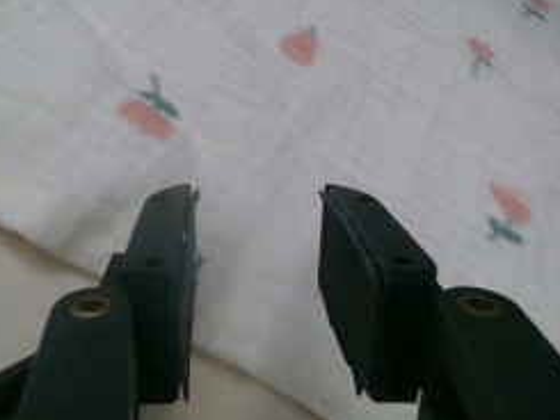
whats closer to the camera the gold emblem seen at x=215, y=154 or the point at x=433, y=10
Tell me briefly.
I can't see the gold emblem here.
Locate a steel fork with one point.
This photo doesn't show any steel fork.
